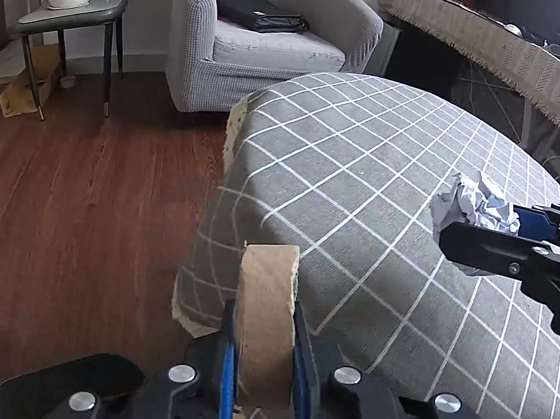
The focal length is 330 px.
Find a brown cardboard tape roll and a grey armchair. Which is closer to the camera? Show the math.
Brown cardboard tape roll: pixel (269, 267), depth ≈ 10.9 cm
Grey armchair: pixel (218, 61), depth ≈ 93.9 cm
Depths: 10.9 < 93.9
Answer: brown cardboard tape roll
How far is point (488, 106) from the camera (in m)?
1.306
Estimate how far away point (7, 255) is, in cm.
68.3
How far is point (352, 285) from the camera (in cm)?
17.2
